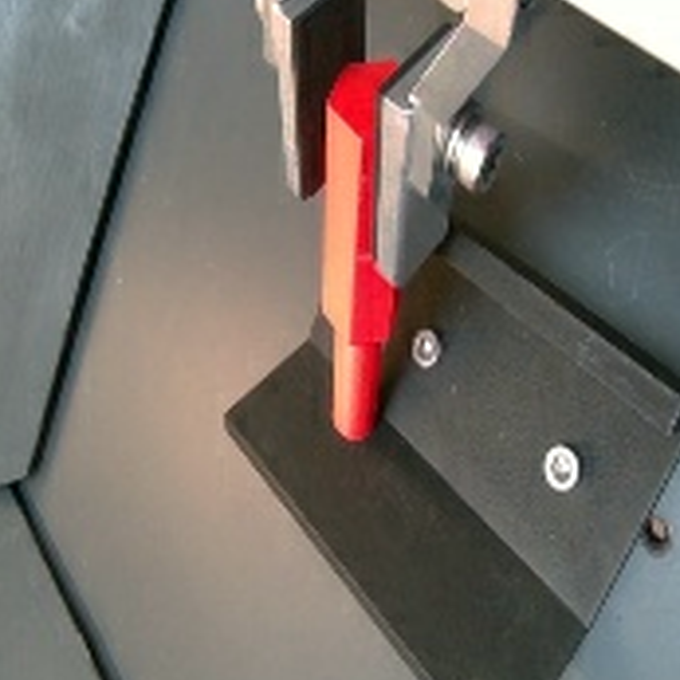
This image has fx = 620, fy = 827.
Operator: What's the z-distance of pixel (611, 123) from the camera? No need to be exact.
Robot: 18 centimeters
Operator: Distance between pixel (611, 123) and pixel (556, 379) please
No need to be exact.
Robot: 6 centimeters
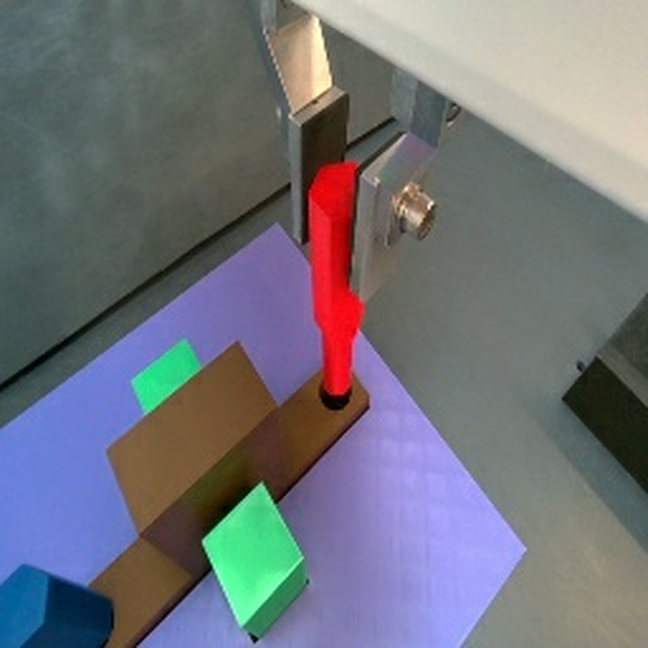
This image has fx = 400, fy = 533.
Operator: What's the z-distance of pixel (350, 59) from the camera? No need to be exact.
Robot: 41 centimeters
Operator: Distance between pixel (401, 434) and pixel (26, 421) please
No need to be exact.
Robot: 23 centimeters
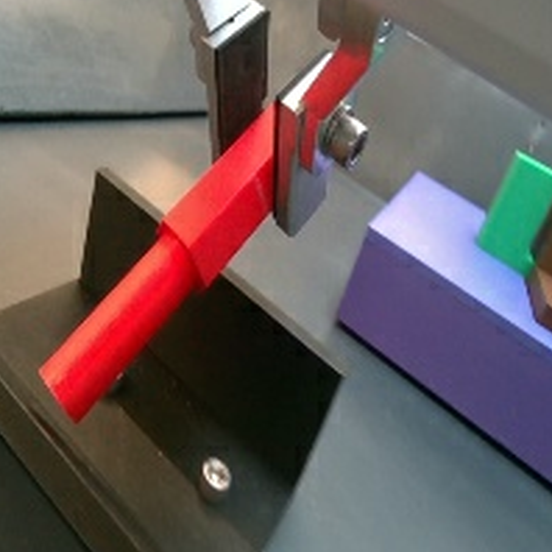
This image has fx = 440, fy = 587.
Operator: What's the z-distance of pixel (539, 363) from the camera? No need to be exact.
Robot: 24 centimeters
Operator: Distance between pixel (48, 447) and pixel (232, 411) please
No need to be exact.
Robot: 8 centimeters
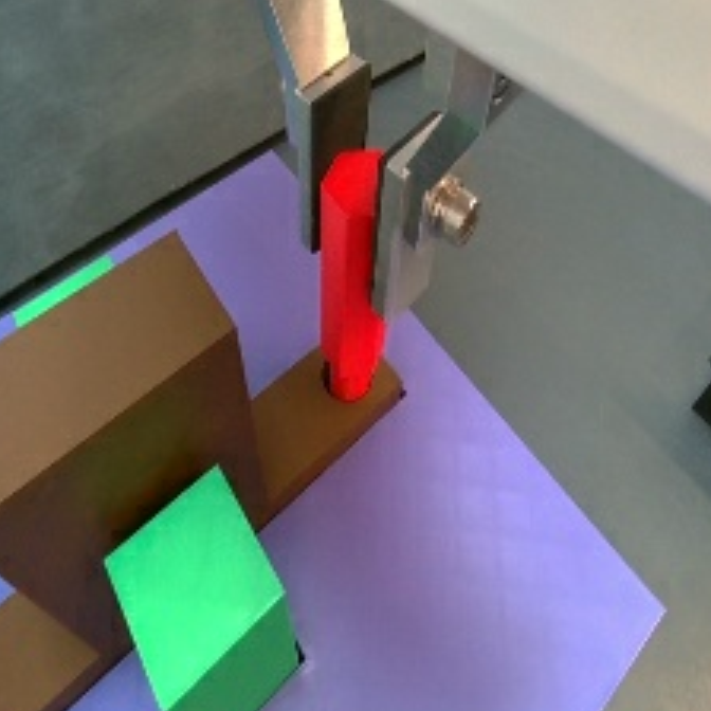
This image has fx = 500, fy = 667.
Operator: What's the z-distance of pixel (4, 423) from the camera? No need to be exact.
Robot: 10 centimeters
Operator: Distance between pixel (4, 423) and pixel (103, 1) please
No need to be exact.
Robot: 27 centimeters
